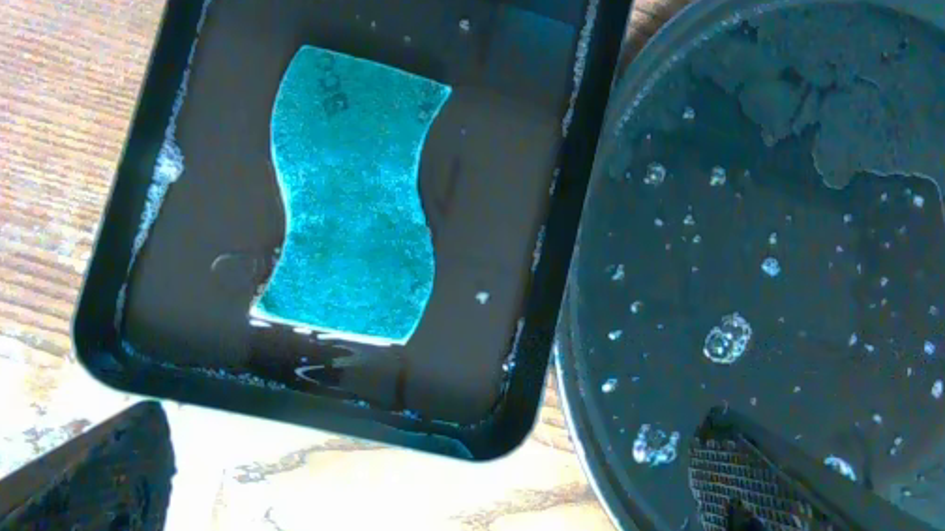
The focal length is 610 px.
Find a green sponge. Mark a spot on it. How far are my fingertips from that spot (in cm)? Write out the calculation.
Where the fingertips would meet: at (429, 439), depth ≈ 9.5 cm
Green sponge: at (355, 192), depth ≈ 27.2 cm
Forward = object depth - fingertip depth = 27.2 - 9.5 = 17.7 cm
Right of the fingertips ≈ -3.5 cm
Down from the fingertips ≈ -4.7 cm
Distance = √(forward² + right² + down²) = √(17.7² + (-3.5)² + (-4.7)²) = 18.6 cm
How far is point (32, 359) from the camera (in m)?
0.259
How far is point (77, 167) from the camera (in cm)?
26.5
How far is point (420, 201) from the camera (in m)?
0.287
